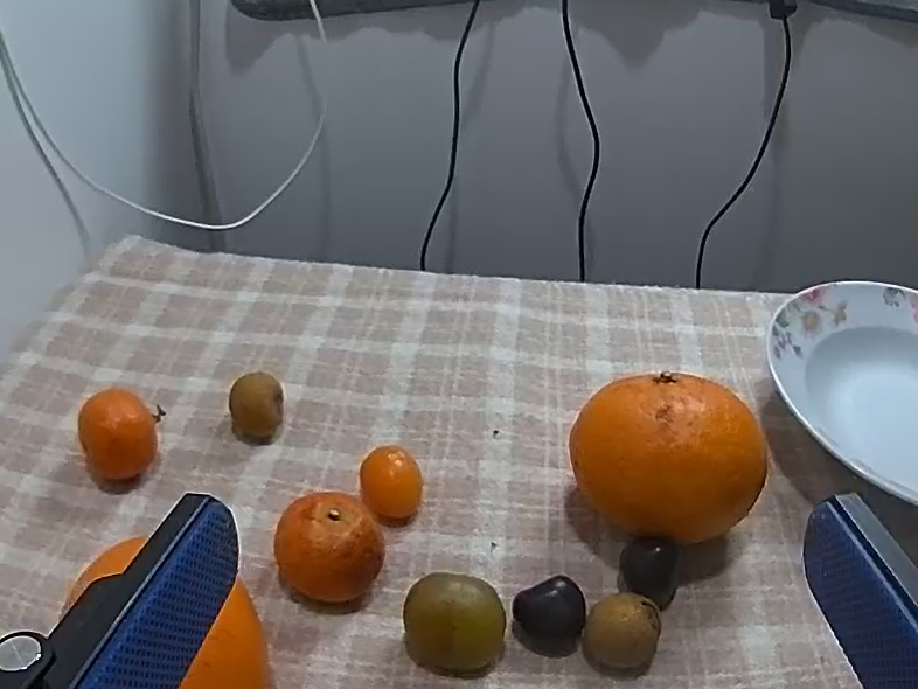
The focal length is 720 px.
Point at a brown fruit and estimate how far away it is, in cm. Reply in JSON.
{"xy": [623, 625], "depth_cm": 20.5}
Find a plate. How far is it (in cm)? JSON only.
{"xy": [908, 388], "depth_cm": 34.0}
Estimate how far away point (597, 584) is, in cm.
24.4
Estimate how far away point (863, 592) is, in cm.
8.5
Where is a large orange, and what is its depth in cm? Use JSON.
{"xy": [667, 451], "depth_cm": 22.9}
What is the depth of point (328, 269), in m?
0.404
